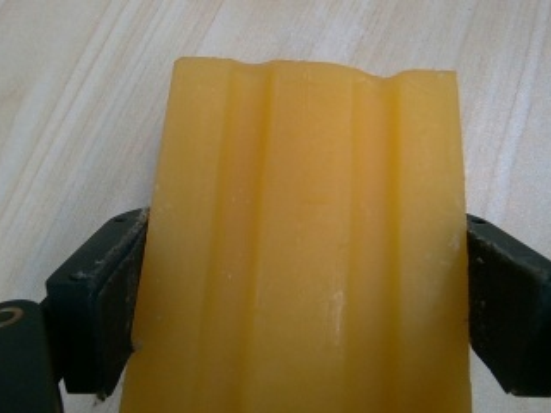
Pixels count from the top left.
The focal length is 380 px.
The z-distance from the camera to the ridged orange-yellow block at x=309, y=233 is 74 millimetres.
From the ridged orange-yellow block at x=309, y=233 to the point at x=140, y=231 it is 36 millimetres.
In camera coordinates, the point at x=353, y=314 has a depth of 72 millimetres.
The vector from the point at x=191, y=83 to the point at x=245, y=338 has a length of 55 millimetres.
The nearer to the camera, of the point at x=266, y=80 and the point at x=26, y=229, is the point at x=266, y=80.
